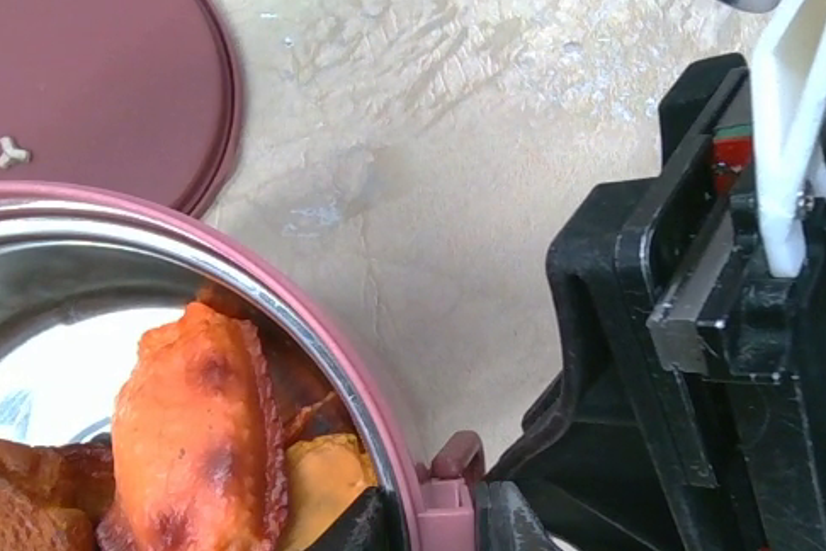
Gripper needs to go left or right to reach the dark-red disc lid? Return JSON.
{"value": "left"}
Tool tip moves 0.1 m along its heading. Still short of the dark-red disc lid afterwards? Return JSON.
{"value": true}
